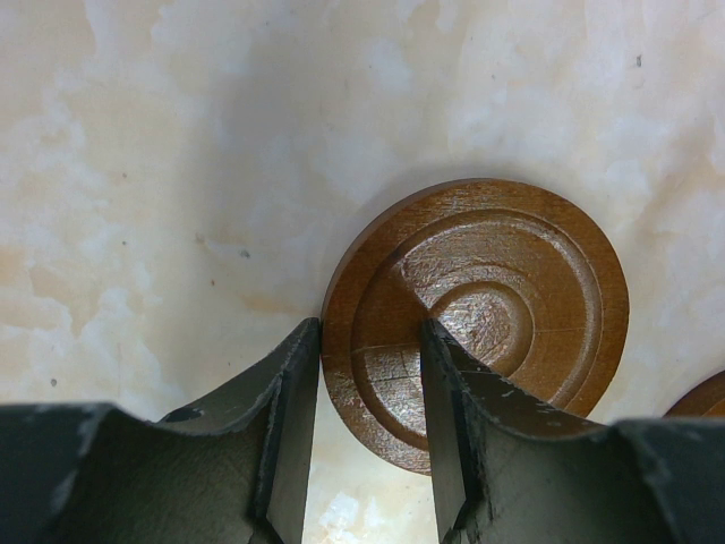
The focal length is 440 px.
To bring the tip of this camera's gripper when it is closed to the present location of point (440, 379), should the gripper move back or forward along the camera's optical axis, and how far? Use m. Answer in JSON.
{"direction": "back", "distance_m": 0.050}

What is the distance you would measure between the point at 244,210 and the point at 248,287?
2.5 cm

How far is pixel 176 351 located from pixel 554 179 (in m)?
0.141

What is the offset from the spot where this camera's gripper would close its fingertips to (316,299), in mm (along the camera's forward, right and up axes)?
(1, -18, 10)

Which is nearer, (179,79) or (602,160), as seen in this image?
(179,79)

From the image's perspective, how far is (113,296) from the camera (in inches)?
5.50

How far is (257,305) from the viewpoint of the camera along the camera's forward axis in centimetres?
14.7

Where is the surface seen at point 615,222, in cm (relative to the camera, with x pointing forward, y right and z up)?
(15.8, 8.9, 1.8)

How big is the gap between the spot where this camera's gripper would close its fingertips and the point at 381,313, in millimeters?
8

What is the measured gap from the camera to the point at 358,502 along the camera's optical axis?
0.174 meters

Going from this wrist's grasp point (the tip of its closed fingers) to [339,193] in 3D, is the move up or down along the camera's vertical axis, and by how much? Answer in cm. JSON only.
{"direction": "up", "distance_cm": 4.5}

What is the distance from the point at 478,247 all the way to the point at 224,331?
3.49 inches

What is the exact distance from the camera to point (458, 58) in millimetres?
136

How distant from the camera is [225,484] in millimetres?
57

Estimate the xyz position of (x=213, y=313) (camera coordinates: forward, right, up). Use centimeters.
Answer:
(14.6, -5.1, -1.3)

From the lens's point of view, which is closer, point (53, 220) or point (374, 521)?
point (53, 220)

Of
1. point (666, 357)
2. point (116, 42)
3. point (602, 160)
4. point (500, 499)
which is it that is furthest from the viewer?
point (666, 357)

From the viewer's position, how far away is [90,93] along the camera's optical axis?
0.124 meters

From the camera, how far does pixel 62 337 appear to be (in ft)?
0.462

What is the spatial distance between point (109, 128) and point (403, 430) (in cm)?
13.4

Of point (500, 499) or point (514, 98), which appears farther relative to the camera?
point (514, 98)

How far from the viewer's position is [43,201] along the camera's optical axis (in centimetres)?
13.0

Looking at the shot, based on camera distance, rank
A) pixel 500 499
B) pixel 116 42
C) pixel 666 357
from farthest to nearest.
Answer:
pixel 666 357
pixel 116 42
pixel 500 499

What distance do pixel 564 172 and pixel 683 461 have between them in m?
0.136

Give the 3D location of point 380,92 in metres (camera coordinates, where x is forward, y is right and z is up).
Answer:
(0.136, 0.004, 0.055)

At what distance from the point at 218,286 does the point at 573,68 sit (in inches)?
5.33

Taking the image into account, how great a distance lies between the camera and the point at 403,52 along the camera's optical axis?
5.26 inches
